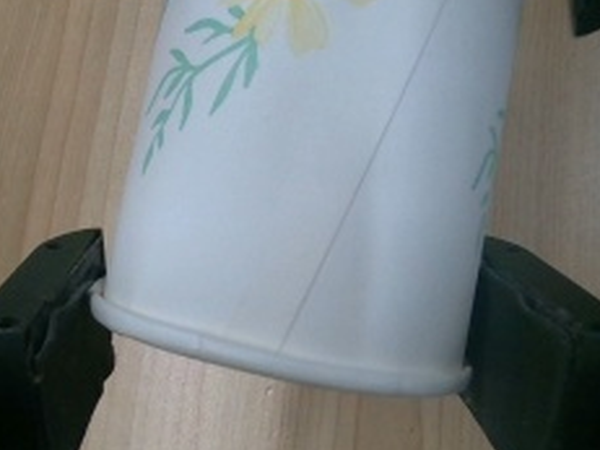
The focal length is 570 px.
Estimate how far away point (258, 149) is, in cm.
6.4
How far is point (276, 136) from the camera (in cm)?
6.4
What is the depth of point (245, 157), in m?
0.065
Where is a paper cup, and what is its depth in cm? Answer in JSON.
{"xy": [292, 266], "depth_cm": 6.3}
